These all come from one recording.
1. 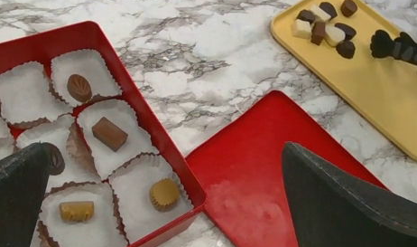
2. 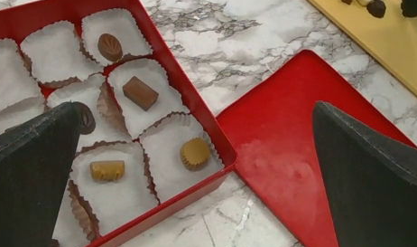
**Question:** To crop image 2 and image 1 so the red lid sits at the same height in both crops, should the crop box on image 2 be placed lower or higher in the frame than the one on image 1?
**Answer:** Higher.

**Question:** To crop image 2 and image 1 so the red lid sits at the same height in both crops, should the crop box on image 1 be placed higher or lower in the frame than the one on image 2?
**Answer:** Lower.

